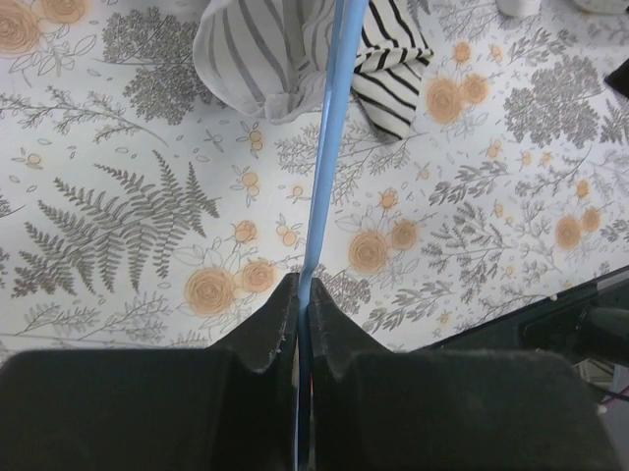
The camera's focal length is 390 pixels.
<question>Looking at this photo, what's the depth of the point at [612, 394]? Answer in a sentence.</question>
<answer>The camera is separated from the point at [612, 394] by 0.472 meters.</answer>
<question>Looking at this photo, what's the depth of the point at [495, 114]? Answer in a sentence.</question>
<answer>The camera is separated from the point at [495, 114] by 0.404 meters.</answer>
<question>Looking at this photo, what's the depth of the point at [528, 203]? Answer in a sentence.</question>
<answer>The camera is separated from the point at [528, 203] by 0.422 meters.</answer>
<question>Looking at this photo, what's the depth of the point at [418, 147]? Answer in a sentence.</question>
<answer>The camera is separated from the point at [418, 147] by 0.375 meters.</answer>
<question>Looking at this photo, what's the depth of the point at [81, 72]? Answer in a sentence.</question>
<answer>The camera is separated from the point at [81, 72] by 0.281 meters.</answer>
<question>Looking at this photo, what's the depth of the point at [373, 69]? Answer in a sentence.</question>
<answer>The camera is separated from the point at [373, 69] by 0.352 meters.</answer>
